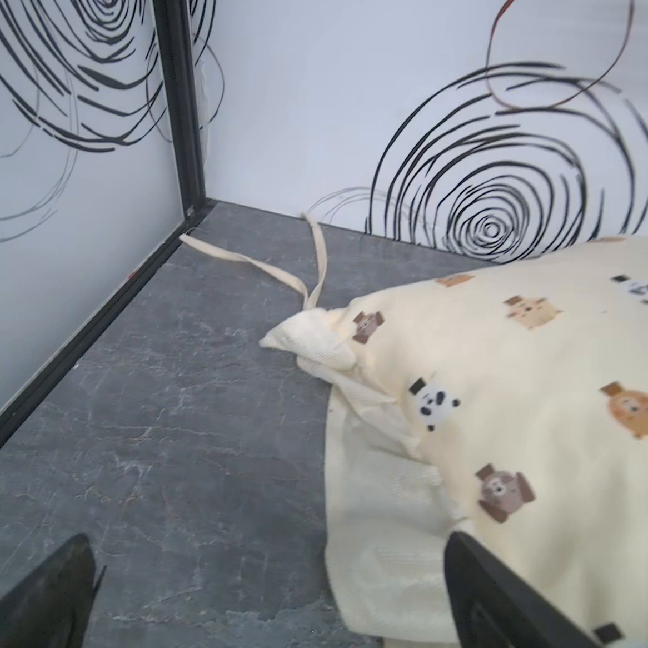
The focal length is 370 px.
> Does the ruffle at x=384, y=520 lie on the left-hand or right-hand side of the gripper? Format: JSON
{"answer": "right"}
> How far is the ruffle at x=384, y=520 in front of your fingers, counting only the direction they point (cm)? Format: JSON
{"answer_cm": 11.0}
